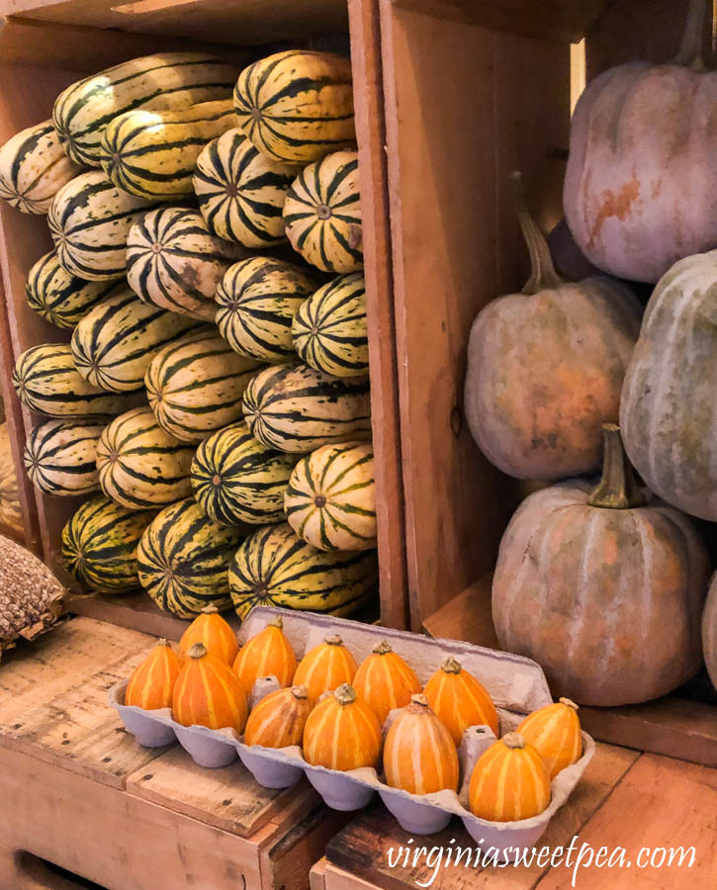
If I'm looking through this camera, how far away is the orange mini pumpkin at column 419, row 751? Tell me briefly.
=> 87.4 centimetres or so.
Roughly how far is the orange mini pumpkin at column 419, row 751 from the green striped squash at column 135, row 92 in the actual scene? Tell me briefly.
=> Estimated: 58.6 centimetres.
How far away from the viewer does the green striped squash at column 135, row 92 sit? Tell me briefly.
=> Somewhere near 112.9 centimetres.
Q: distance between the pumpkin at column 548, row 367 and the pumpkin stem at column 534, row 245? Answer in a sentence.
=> That's roughly 9.9 centimetres.
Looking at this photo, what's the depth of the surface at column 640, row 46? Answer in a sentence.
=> That's 112.3 centimetres.
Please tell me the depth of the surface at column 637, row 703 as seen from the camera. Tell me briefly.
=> Around 98.7 centimetres.
